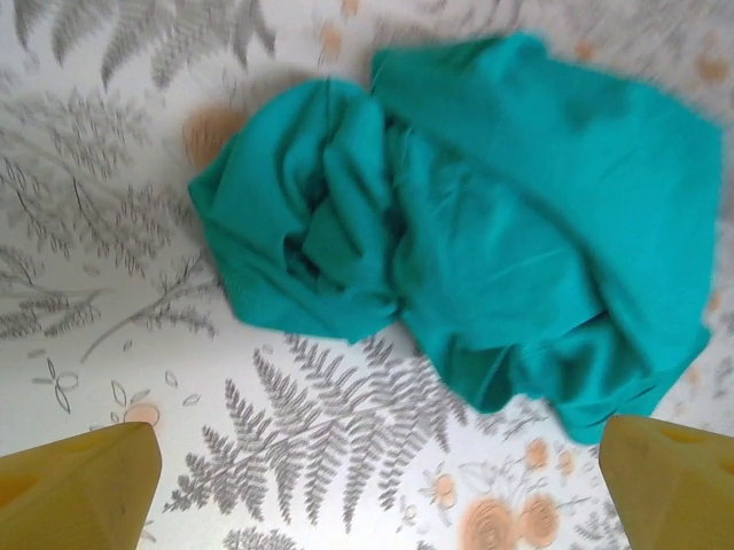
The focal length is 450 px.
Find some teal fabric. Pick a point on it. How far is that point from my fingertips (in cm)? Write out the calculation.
Where the fingertips would meet: at (379, 439), depth ≈ 9.4 cm
Teal fabric: at (510, 201), depth ≈ 17.6 cm
Forward = object depth - fingertip depth = 17.6 - 9.4 = 8.2 cm
Right of the fingertips ≈ 5.3 cm
Down from the fingertips ≈ -6.4 cm
Total distance = √(forward² + right² + down²) = √(8.2² + 5.3² + (-6.4)²) = 11.7 cm
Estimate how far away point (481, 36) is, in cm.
32.8
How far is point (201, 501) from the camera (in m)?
0.18
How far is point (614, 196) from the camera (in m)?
0.18
